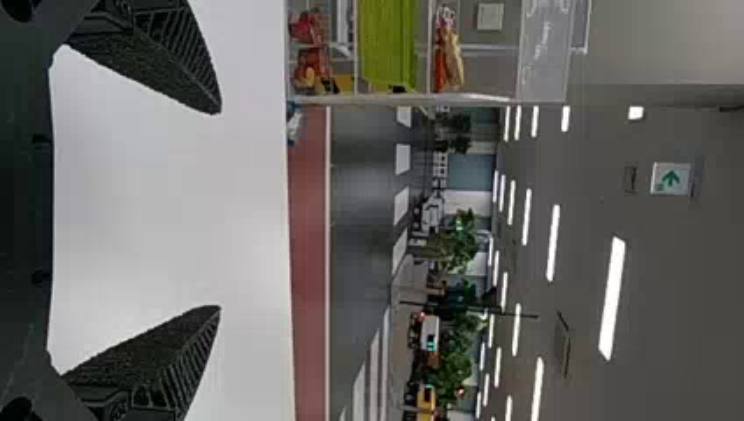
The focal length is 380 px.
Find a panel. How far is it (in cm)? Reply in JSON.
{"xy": [544, 53], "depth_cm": 150.4}
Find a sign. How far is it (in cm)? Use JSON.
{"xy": [671, 179], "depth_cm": 264.4}
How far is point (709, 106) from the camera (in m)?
2.324
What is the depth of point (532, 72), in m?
1.520
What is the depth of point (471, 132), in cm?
797.5
